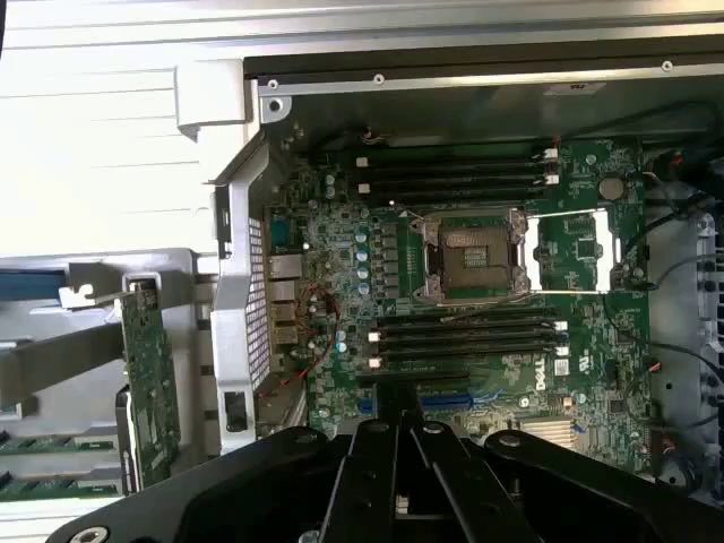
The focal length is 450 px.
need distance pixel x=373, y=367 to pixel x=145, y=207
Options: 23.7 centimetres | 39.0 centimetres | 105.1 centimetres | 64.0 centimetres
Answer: 23.7 centimetres
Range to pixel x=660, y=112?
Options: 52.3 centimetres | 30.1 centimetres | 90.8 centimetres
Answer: 30.1 centimetres
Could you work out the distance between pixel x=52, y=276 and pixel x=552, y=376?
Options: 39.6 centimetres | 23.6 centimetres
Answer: 39.6 centimetres
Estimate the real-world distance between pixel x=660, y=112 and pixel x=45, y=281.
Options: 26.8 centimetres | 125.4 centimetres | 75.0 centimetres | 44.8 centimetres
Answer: 44.8 centimetres
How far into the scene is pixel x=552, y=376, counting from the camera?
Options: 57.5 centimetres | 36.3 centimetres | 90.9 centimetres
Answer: 36.3 centimetres
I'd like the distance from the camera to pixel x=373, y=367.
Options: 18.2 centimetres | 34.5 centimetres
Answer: 34.5 centimetres
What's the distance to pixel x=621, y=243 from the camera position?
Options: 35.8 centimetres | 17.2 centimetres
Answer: 35.8 centimetres
